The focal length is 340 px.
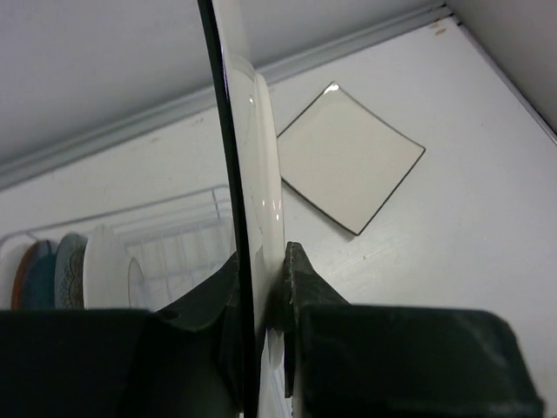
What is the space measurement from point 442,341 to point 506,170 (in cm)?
72.2

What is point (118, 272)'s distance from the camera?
34.3cm

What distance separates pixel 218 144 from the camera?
1.966 ft

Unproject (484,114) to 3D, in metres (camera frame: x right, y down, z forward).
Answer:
(0.399, -0.194, 0.660)

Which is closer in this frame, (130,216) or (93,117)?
(130,216)

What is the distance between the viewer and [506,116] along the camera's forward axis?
0.663 metres

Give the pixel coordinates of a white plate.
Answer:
[104,266]

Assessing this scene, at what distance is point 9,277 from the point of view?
0.309 m

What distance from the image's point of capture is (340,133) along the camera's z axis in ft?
1.966

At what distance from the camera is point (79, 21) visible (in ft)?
1.472

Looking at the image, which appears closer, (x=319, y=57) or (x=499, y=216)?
(x=499, y=216)

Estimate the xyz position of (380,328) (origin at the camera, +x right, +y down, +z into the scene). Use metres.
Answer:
(0.010, 0.011, 0.033)

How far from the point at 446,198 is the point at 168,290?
49.2cm

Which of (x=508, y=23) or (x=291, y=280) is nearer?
(x=291, y=280)

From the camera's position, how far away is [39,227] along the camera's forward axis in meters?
0.533

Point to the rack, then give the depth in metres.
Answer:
(187, 230), 0.547 metres

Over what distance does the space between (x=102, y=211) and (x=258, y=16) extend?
42.2 cm

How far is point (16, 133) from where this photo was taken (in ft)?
1.813

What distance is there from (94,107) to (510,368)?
68.1 cm
